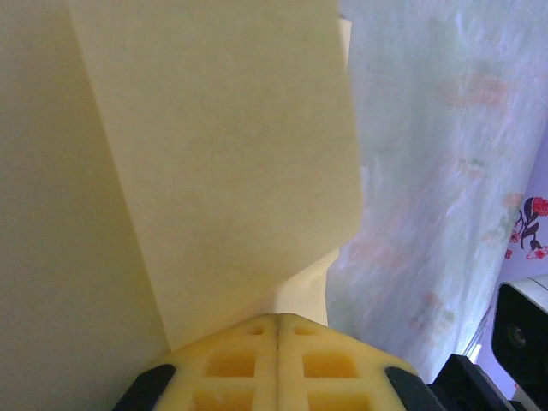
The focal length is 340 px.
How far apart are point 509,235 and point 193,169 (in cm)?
57.3

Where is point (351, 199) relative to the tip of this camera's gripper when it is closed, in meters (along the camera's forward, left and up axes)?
(0.013, -0.024, 0.031)

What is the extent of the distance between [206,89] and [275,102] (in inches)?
0.69

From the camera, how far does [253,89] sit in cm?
6.7

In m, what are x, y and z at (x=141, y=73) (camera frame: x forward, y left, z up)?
(0.051, 0.020, 0.020)

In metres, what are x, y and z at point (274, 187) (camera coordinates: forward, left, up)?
(0.079, 0.000, 0.004)

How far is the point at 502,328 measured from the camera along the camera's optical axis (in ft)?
0.454

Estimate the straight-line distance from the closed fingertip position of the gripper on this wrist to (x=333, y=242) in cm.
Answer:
2.8

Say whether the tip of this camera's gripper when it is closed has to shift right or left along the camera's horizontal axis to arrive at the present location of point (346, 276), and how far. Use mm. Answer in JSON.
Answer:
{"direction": "right", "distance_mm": 25}

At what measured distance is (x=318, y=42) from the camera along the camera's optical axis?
0.079 metres

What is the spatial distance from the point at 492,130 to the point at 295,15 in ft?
0.730

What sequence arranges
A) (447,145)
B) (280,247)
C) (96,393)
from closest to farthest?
1. (96,393)
2. (280,247)
3. (447,145)

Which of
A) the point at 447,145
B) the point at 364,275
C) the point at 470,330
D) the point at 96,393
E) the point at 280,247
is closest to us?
the point at 96,393

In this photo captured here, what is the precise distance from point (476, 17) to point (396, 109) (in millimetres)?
80

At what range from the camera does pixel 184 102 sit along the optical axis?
0.189 ft

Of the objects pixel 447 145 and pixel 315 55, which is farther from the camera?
pixel 447 145

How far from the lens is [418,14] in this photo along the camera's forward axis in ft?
0.364

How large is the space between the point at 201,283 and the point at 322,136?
0.155 ft

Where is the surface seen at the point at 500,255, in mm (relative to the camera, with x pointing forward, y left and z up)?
(483, -328, -73)

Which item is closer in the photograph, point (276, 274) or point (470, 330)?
point (276, 274)

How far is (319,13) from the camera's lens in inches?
3.01

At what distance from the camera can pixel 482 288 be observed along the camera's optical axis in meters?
0.434

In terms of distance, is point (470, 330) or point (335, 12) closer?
point (335, 12)

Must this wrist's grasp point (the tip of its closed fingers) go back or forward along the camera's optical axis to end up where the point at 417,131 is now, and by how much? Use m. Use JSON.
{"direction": "forward", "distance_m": 0.041}

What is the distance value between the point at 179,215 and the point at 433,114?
0.126 metres

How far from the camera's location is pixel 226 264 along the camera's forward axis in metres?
0.075

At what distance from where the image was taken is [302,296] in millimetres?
103
